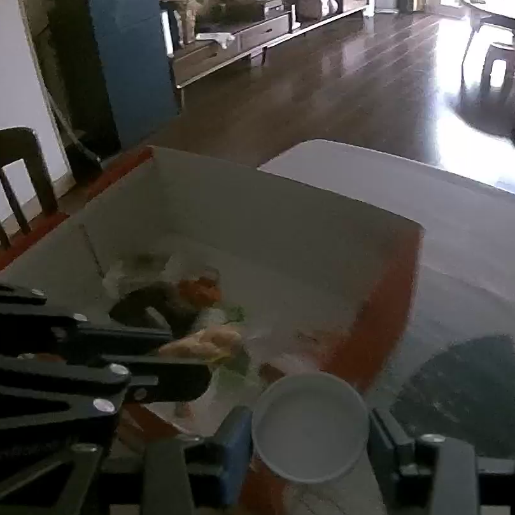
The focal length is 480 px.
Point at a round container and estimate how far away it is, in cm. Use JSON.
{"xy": [310, 427], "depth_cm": 13.3}
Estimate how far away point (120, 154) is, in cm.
213.0
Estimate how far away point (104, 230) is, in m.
0.422
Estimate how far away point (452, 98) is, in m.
2.552
